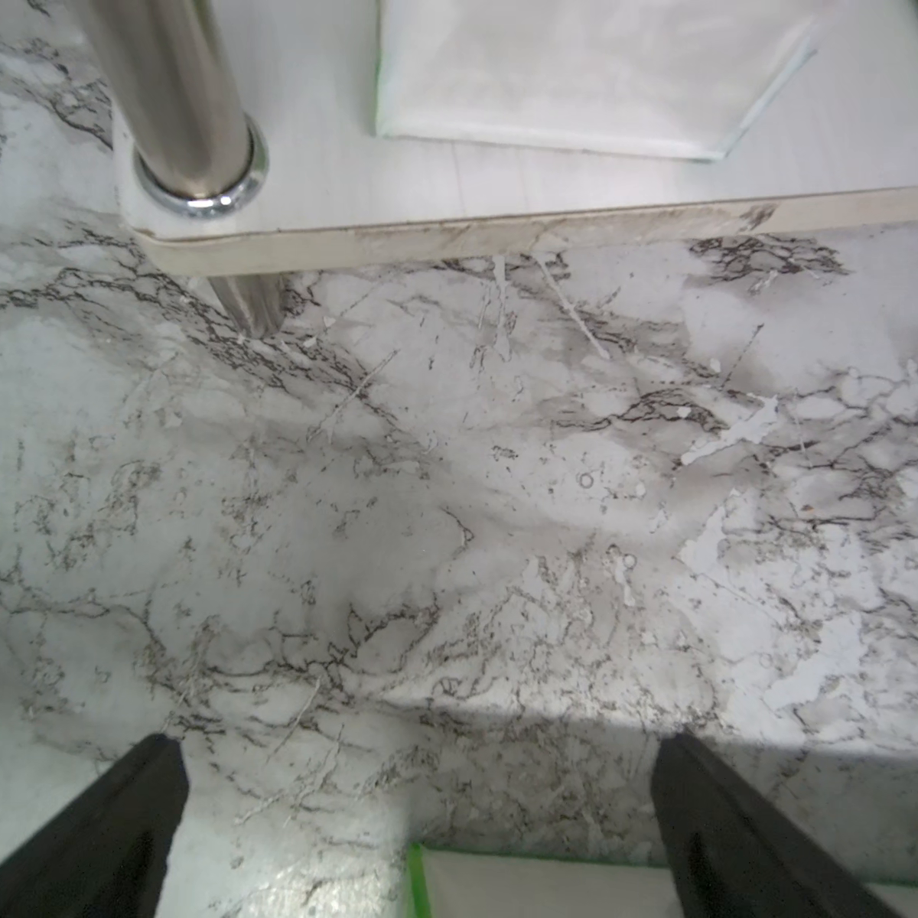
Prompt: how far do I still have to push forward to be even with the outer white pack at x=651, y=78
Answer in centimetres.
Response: 7.3 cm

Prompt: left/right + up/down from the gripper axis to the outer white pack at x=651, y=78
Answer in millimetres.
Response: 52 mm to the right, 108 mm up

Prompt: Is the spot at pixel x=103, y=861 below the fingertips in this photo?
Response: yes

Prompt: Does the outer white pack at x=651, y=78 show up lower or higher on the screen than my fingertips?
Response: higher

